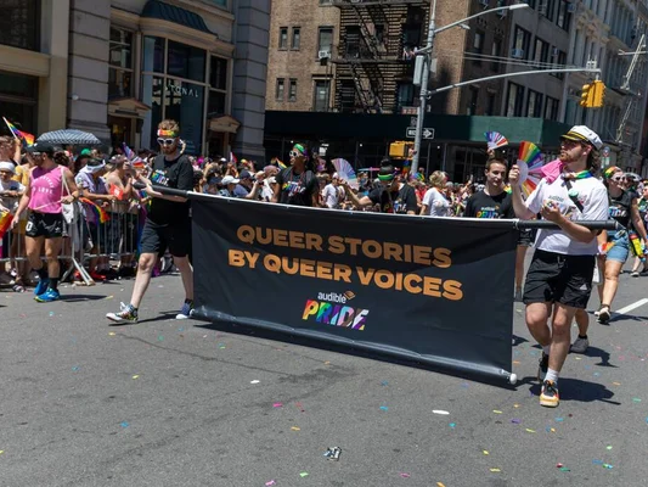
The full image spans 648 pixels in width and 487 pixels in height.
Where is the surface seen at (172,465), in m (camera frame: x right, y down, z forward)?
(-0.84, 1.23, 3.95)

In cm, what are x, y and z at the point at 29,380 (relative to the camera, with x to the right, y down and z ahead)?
(-219, 102, 533)

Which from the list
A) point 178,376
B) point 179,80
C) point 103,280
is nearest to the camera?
point 178,376

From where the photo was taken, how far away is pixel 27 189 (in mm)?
8403

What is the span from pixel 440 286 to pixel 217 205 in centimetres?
243

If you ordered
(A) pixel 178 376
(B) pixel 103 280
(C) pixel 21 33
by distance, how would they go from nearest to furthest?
(A) pixel 178 376 < (B) pixel 103 280 < (C) pixel 21 33

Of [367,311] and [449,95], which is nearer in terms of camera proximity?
[367,311]

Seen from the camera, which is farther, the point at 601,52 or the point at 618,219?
the point at 601,52

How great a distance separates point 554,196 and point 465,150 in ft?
109

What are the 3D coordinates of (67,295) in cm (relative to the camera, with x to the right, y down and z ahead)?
(-323, 65, 899)

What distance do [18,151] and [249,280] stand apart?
6461mm

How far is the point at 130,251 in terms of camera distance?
11131mm

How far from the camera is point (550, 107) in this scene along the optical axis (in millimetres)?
47066

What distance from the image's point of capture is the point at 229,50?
905 inches

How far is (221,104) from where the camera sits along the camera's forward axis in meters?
23.4

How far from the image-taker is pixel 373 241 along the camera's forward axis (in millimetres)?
6217

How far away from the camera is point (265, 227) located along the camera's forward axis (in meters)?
6.81

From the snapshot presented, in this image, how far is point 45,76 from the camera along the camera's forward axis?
1718 centimetres

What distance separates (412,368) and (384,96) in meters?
33.4

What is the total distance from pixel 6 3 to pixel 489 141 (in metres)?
13.7

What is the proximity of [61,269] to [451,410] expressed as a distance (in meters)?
6.86

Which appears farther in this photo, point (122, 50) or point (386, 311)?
point (122, 50)

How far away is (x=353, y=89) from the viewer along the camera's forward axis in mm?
39481
